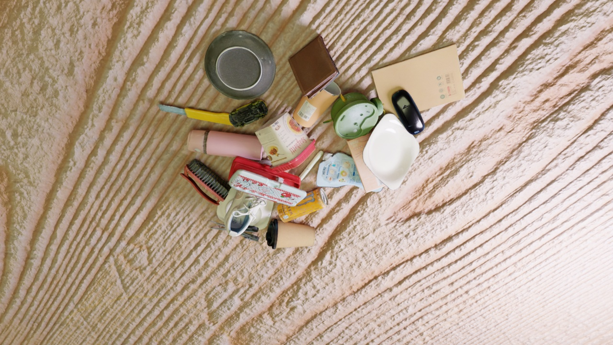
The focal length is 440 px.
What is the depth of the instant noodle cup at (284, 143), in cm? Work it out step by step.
Edges: (265, 124), (296, 161)
Real size across the view ≈ 12.5 cm
Apparent size = √((296 - 265)² + (161 - 124)²) = 48 px
Depth = focal length × real size / apparent size = 440 × 12.5 / 48 = 114.6 cm
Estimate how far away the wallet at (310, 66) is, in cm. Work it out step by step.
Edges: (302, 47), (323, 89)
Real size across the view ≈ 11.0 cm
Apparent size = √((323 - 302)² + (89 - 47)²) = 47 px
Depth = focal length × real size / apparent size = 440 × 11.0 / 47 = 103.0 cm
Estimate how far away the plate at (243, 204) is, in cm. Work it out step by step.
Edges: (219, 203), (269, 220)
Real size across the view ≈ 16.1 cm
Apparent size = √((269 - 219)² + (220 - 203)²) = 53 px
Depth = focal length × real size / apparent size = 440 × 16.1 / 53 = 133.7 cm
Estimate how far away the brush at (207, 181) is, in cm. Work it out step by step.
Edges: (185, 165), (225, 198)
Real size across the view ≈ 14.7 cm
Apparent size = √((225 - 185)² + (198 - 165)²) = 52 px
Depth = focal length × real size / apparent size = 440 × 14.7 / 52 = 124.4 cm
